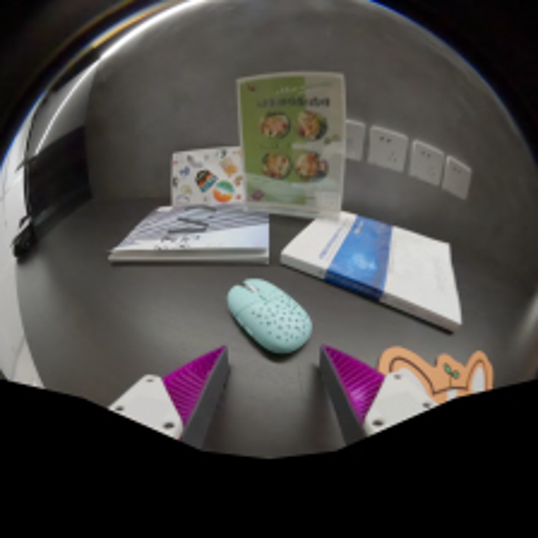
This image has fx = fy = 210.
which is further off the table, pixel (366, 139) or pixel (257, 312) Pixel (366, 139)
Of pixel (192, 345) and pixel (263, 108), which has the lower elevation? Pixel (192, 345)
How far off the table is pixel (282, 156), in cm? 14 cm
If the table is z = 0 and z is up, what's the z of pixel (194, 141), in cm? 18 cm
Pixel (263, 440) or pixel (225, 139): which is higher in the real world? Pixel (225, 139)
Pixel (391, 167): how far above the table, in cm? 14 cm
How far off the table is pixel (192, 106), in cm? 30 cm
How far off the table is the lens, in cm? 19 cm
